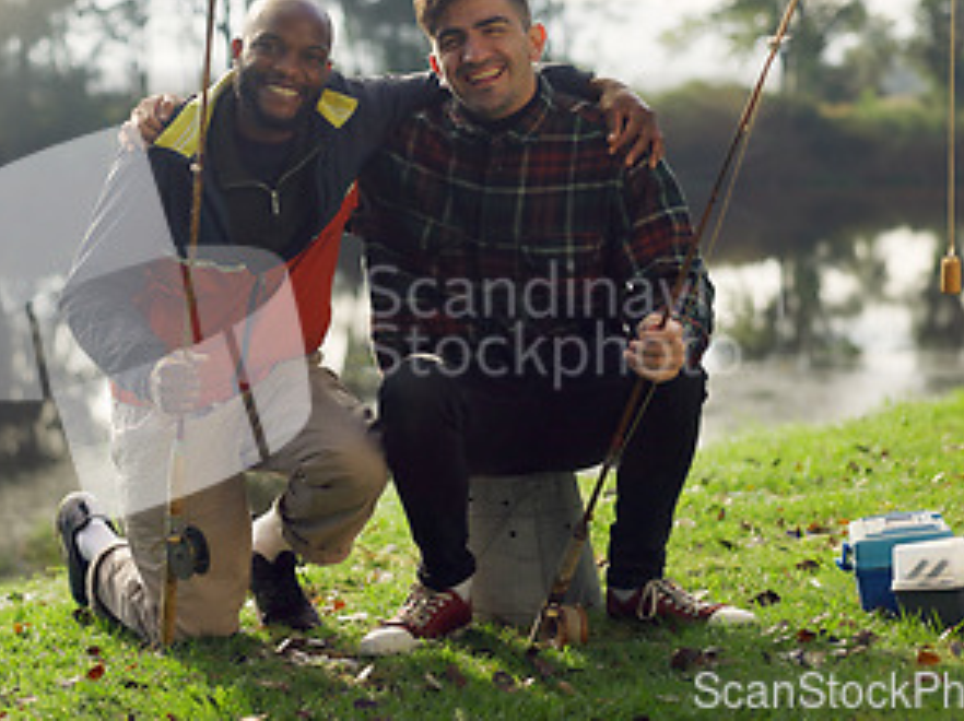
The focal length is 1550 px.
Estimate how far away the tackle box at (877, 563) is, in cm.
452.0
